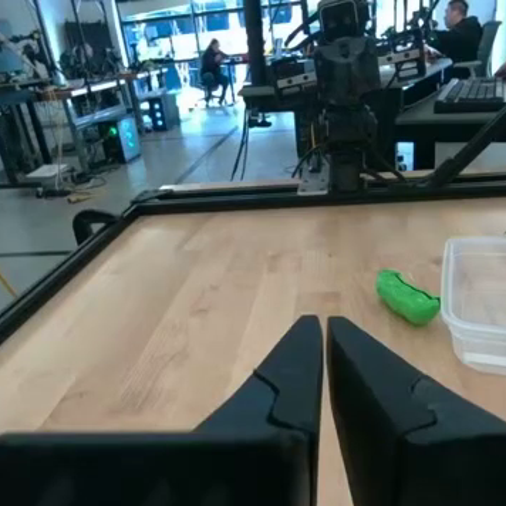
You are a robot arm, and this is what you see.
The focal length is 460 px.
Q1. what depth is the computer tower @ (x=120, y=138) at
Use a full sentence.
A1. Along the camera's viewing axis, the computer tower @ (x=120, y=138) is 446.1 cm out.

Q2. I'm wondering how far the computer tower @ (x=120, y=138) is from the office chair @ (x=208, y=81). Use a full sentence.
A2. The real-world distance between the office chair @ (x=208, y=81) and the computer tower @ (x=120, y=138) is approximately 114.3 cm.

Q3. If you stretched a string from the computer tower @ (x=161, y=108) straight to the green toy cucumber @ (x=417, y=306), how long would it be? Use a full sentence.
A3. In the real scene, the computer tower @ (x=161, y=108) and the green toy cucumber @ (x=417, y=306) are separated by 500.7 cm, point to point.

